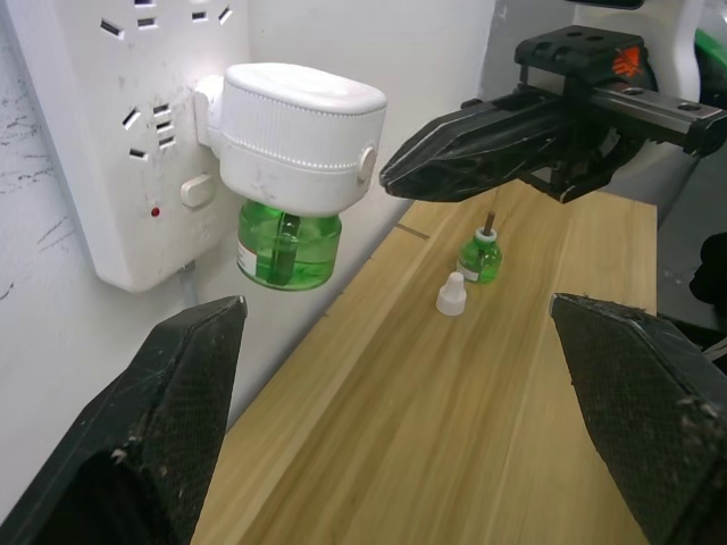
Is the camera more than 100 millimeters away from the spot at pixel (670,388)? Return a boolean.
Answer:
False
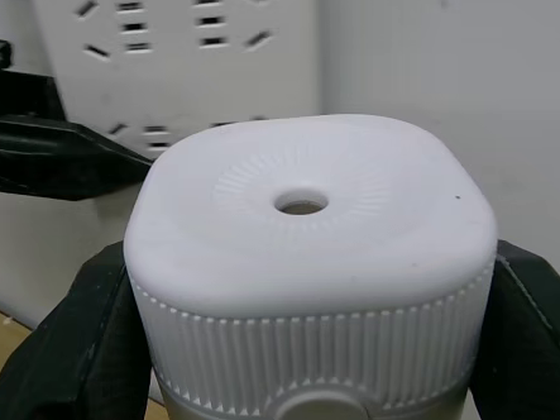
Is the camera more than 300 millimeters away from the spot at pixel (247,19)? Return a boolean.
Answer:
False
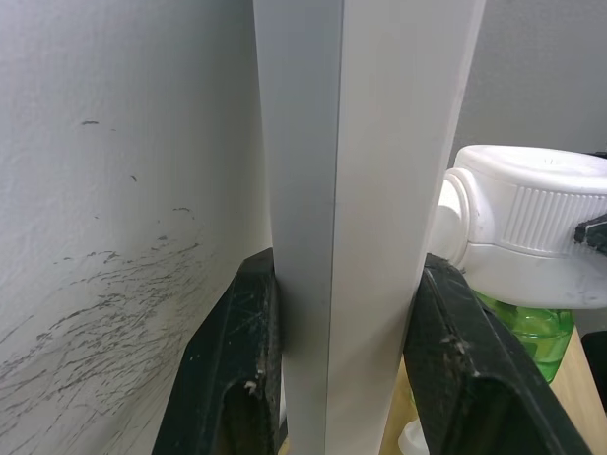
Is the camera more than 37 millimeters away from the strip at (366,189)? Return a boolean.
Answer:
True
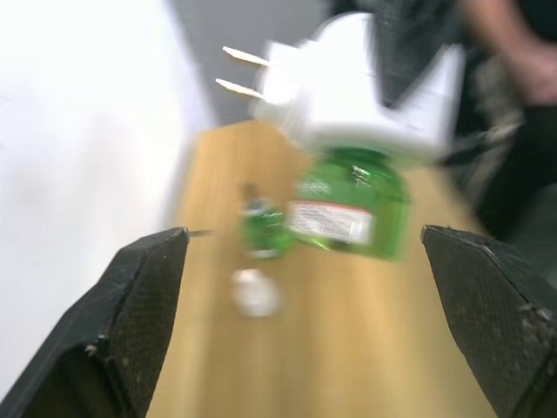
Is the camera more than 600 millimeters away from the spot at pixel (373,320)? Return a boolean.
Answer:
False
